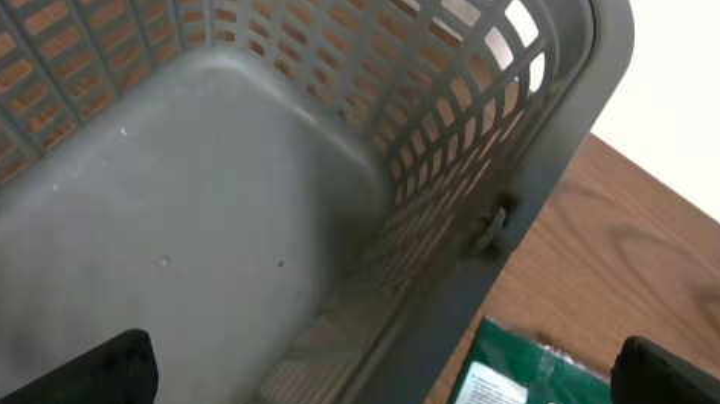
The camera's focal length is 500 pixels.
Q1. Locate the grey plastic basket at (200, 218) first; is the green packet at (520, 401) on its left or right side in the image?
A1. Right.

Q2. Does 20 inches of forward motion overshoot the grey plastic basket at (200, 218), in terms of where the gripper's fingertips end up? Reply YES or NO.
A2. YES.

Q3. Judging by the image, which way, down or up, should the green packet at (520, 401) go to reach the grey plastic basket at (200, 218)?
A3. Up.

